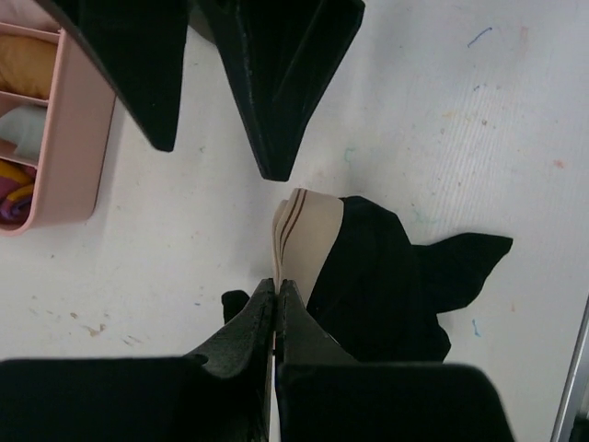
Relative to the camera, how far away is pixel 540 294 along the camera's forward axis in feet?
1.03

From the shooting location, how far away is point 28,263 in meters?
0.41

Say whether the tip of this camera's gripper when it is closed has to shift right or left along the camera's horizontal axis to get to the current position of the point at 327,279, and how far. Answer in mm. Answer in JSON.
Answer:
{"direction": "right", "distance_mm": 32}

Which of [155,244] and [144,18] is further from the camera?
[155,244]

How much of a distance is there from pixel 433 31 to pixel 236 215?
0.819 ft

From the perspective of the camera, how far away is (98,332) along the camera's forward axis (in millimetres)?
394

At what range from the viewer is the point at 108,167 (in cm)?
38.4

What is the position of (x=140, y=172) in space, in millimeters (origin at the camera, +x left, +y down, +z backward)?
(169, -54, -377)

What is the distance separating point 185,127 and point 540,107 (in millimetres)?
331

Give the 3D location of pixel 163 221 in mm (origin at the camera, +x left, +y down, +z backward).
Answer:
(144, -3, -375)

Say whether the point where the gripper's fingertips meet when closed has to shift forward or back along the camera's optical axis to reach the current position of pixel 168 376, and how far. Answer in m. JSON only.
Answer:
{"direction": "back", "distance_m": 0.116}

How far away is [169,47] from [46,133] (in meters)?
0.18

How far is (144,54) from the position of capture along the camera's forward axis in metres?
0.19

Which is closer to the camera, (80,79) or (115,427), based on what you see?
(115,427)

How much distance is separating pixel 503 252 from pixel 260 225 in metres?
0.22

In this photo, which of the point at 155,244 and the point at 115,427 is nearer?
the point at 115,427

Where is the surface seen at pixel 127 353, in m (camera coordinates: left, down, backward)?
(0.189, 0.141, -0.388)

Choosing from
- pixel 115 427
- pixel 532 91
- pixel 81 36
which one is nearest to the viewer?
pixel 115 427

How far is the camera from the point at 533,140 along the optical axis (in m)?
0.31

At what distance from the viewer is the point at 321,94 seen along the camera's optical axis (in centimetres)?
15.1

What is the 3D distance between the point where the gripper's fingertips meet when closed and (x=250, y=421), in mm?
90

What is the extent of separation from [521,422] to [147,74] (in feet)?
1.32

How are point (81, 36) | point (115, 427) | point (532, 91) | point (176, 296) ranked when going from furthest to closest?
1. point (176, 296)
2. point (532, 91)
3. point (81, 36)
4. point (115, 427)

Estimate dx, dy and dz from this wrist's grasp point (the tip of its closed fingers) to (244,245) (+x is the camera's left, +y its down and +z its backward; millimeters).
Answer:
(48, -3, -212)

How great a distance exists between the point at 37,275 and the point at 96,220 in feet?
0.33

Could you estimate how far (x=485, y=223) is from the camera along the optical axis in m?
0.32

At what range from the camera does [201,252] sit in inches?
14.51
